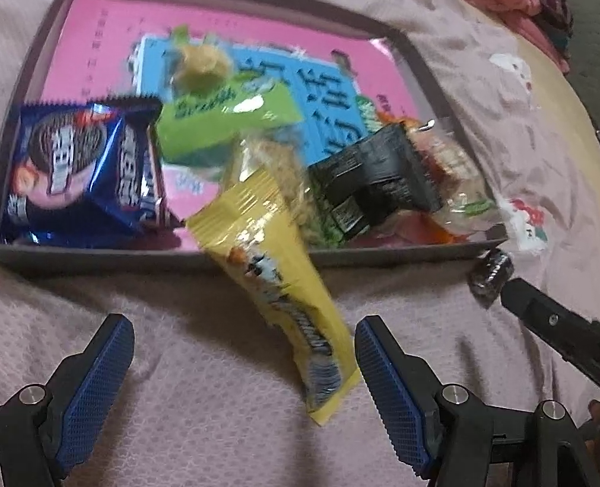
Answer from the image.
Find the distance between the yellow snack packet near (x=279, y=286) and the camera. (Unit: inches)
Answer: It's 5.0 inches away.
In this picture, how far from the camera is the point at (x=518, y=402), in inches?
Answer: I'd estimate 8.4 inches.
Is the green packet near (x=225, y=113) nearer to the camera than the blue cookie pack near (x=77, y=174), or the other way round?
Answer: The blue cookie pack is the nearer one.
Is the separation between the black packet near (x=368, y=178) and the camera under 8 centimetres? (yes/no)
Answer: No.
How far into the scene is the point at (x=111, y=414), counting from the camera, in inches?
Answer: Depth: 4.7 inches.
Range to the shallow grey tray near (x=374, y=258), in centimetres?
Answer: Estimated at 18.5 centimetres.
